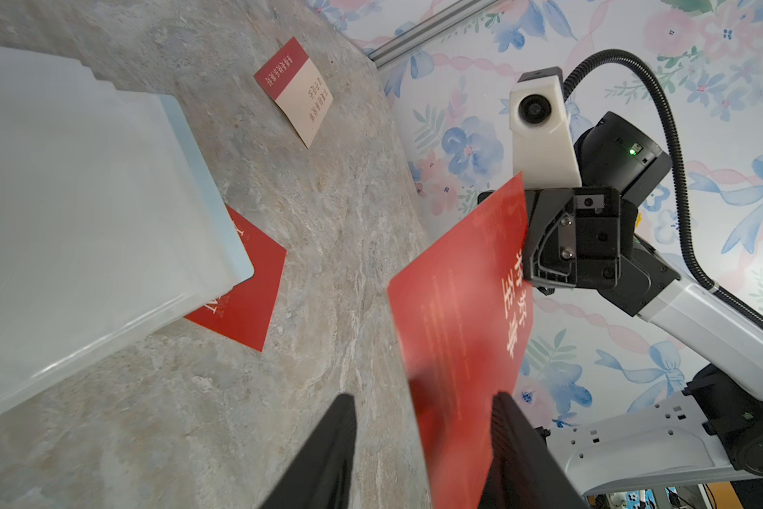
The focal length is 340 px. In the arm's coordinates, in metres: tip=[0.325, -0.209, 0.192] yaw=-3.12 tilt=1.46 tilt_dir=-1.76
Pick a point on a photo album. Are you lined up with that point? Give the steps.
Photo album: pixel (80, 218)
Going straight down, the gripper lands at: (425, 404)
Gap right in the picture ≈ -0.069 m
Gap up in the picture ≈ 0.101 m
Picture right, in the arm's axes = (cos(yaw), sin(yaw)) = (cos(-3.12), sin(-3.12)) = (-1.000, -0.022)
Picture up, in the arm's axes = (-sin(yaw), cos(yaw)) = (0.022, -1.000)
Move = gap right × picture right + gap up × picture up = -0.069 × (-1.000, -0.022) + 0.101 × (0.022, -1.000) = (0.071, -0.099) m
New position = tip + move = (0.325, -0.209) + (0.071, -0.099) = (0.396, -0.308) m
Length of the move = √(0.071² + (-0.099)²) = 0.122 m
Lined up (within 0.02 m)? 0.122 ≥ 0.02, so no
